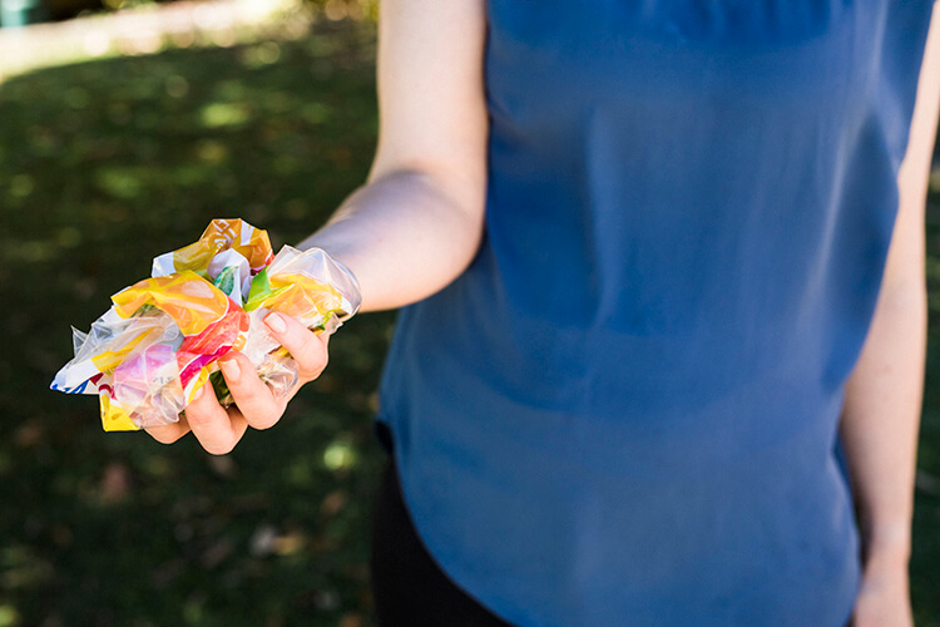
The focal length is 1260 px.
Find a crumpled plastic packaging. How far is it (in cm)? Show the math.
Location: (204, 325)
Endpoints: (52, 388), (335, 260)
Apparent span = √((335 - 52)² + (388 - 260)²) = 311 px
Physical span ≈ 14.5 cm
Distance from the camera = focal length · physical span / apparent span = 1260 · 14.5 / 311 = 58.7 cm
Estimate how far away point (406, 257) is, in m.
0.69
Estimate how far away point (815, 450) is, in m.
0.79
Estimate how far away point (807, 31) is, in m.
0.68
